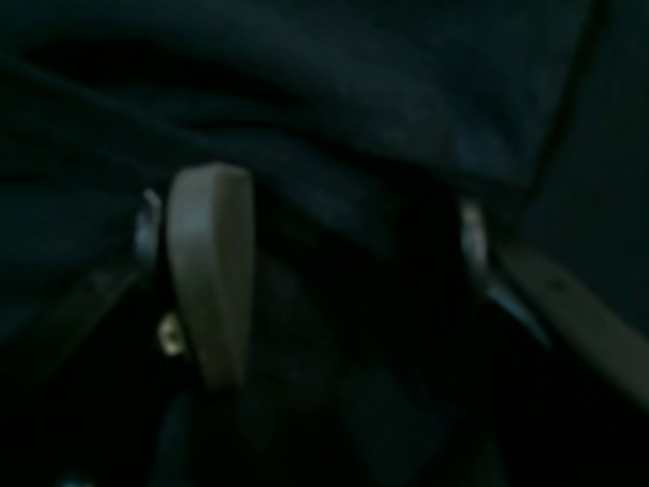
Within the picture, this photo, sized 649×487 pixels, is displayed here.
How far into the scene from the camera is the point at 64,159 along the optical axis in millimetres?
124

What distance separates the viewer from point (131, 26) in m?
0.12

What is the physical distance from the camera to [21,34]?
12.5 centimetres

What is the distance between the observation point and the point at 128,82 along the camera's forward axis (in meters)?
0.13

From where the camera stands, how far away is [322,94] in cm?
12.6

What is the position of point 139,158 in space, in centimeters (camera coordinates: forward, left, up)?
(12.3, 4.4, 2.0)

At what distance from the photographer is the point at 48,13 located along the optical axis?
125 millimetres

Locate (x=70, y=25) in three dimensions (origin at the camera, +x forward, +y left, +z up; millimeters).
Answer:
(124, 61, 52)

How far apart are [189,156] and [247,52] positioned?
2.9 centimetres

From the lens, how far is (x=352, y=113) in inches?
4.94

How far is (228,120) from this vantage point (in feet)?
0.42

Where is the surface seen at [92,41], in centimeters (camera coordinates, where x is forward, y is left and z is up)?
(12.5, 5.6, 4.8)

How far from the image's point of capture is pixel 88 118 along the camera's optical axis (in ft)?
0.40
